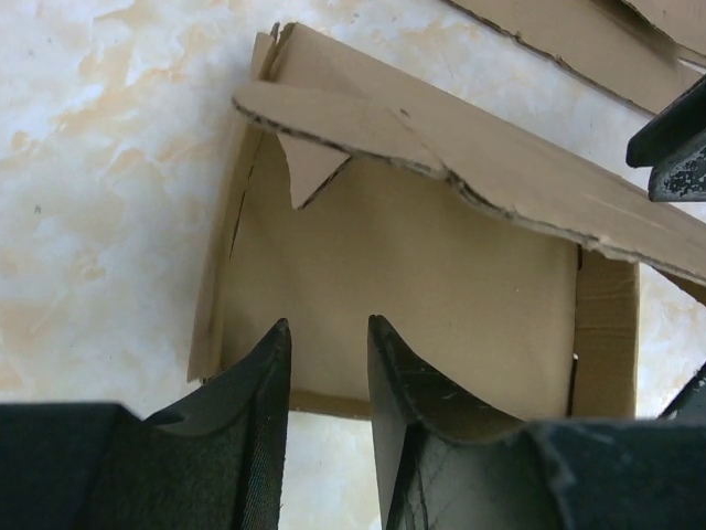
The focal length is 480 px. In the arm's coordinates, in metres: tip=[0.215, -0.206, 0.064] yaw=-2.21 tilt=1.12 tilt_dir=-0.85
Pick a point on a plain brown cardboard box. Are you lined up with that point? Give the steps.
Plain brown cardboard box: pixel (449, 214)
Where the gripper would land if lowered vertically: (282, 335)
Offset right in the image ≈ 0.085 m
Offset up in the image ≈ 0.062 m
Image right, in the arm's axes = (cos(yaw), sin(yaw)) = (cos(-2.21), sin(-2.21)) = (-0.597, -0.803)
Image up, in the arm's axes = (-sin(yaw), cos(yaw)) = (0.803, -0.597)
Move = offset right * image right + offset up * image up = 0.085 * (-0.597, -0.803) + 0.062 * (0.803, -0.597) = (-0.001, -0.105) m
Goal = tip + move = (0.215, -0.206) + (-0.001, -0.105) = (0.214, -0.311) m
Distance to move = sqrt((-0.001)^2 + (-0.105)^2) = 0.105 m
Lined up (within 0.02 m)? 0.105 >= 0.02, so no
